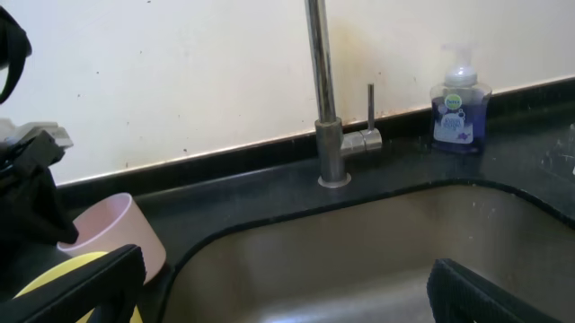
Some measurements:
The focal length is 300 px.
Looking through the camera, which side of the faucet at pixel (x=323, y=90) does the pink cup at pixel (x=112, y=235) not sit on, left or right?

right

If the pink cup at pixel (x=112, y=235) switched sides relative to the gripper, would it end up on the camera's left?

no

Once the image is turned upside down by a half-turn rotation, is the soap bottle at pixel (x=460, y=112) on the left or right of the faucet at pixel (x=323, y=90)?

left

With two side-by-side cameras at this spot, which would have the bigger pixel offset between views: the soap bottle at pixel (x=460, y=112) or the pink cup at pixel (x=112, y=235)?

the pink cup

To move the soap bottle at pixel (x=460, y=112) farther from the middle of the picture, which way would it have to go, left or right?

right

